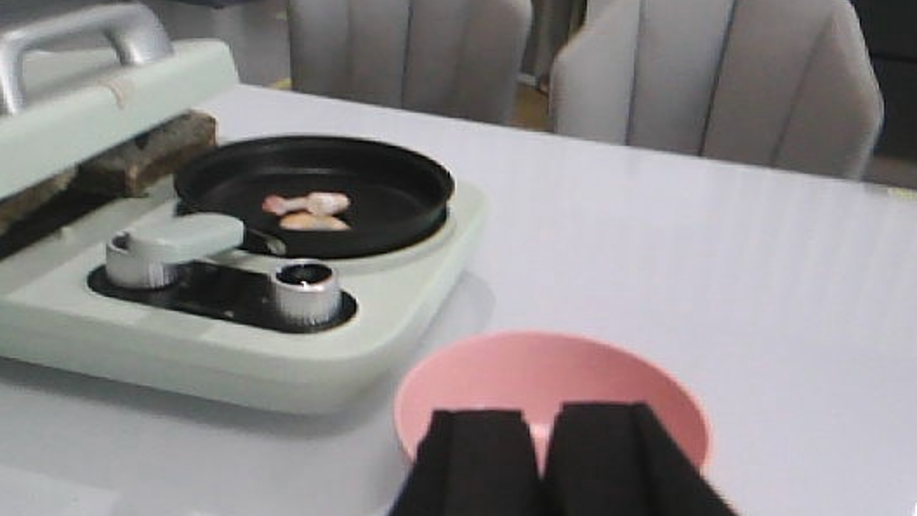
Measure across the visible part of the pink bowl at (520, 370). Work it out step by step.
Physical size ~ 12.9 cm
Opposite edges: (398, 393), (695, 402)
Apparent size = sqrt((695 - 398)**2 + (402 - 393)**2) = 297 px
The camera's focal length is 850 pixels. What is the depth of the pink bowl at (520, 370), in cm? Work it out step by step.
Depth = focal length * physical size / apparent size = 850 * 12.9 / 297 = 36.9 cm
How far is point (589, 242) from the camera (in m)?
0.672
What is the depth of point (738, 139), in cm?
132.0
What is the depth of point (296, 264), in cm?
41.3
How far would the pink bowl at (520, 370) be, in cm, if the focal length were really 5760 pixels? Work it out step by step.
Depth = focal length * physical size / apparent size = 5760 * 12.9 / 297 = 250.2 cm
